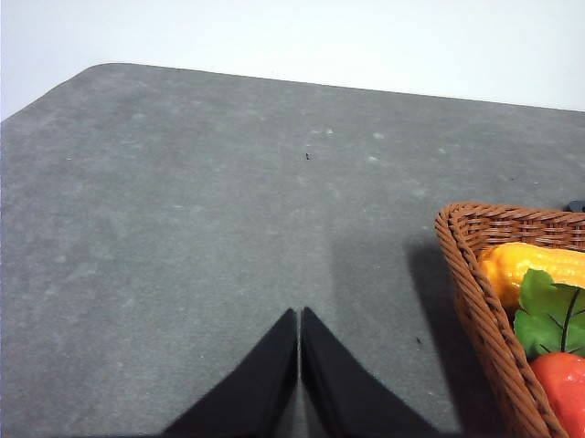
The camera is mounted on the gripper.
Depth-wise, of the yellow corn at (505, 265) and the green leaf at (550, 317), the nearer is the green leaf.
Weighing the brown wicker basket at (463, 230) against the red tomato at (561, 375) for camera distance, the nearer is the red tomato.
